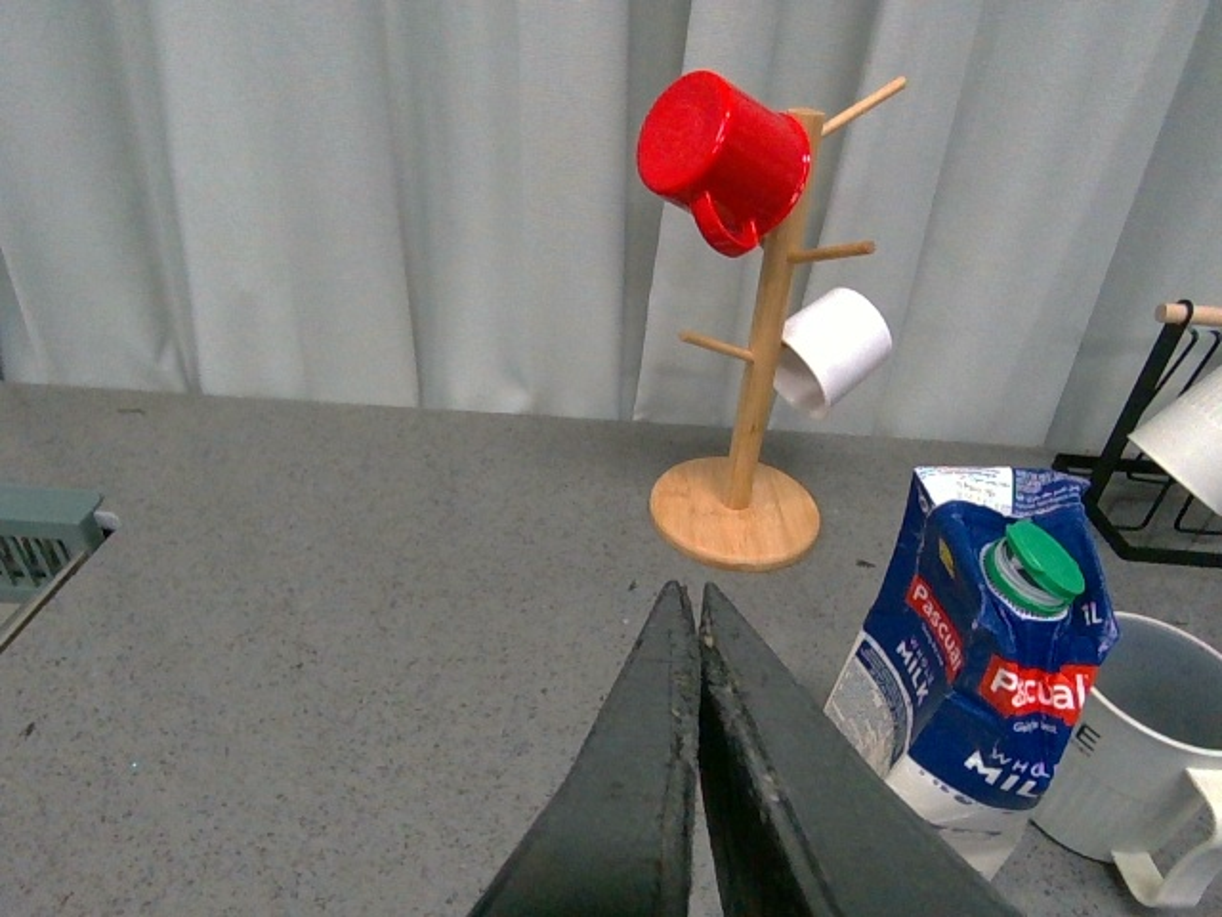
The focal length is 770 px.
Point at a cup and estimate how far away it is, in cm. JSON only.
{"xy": [833, 342], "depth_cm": 50.3}
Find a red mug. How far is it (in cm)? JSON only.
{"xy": [728, 157], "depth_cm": 37.9}
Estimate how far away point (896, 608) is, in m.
0.319
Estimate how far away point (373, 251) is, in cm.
62.7
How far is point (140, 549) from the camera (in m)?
0.523
